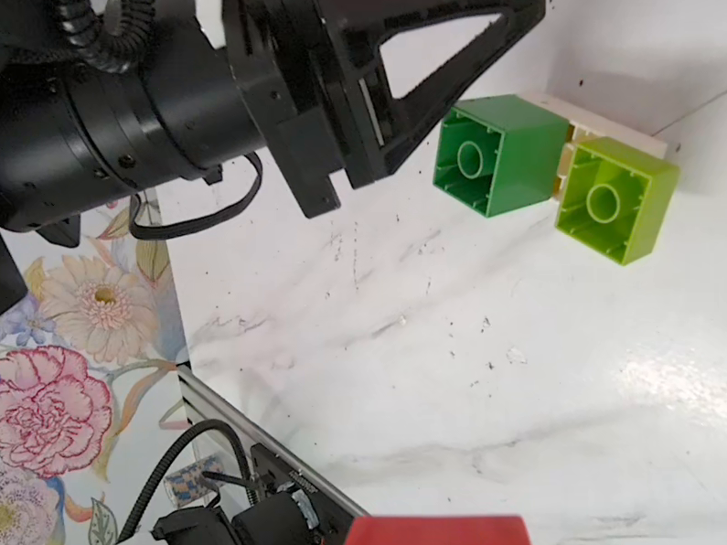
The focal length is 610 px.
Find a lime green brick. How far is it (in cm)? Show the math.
Position in the image: (618, 190)
Endpoints: (565, 182), (663, 218)
Span in the image = √((663 − 565)² + (218 − 182)²) = 104 px
Physical span ≈ 3.6 cm
Depth = focal length × physical span ÷ span in the image = 610 × 3.6 ÷ 104 = 21.1 cm
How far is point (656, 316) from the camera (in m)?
0.26
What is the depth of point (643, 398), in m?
0.27
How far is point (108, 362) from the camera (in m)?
0.71
